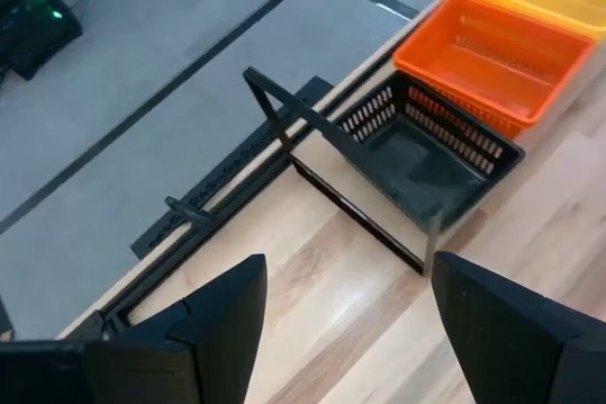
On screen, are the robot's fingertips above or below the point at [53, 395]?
Above

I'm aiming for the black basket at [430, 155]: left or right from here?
right

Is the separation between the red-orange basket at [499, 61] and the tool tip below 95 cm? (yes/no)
Yes

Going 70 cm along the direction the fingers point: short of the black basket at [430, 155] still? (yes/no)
No

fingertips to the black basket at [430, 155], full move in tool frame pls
11.6 cm right, 3.0 cm down, 30.1 cm forward

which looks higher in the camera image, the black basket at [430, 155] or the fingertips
The black basket at [430, 155]

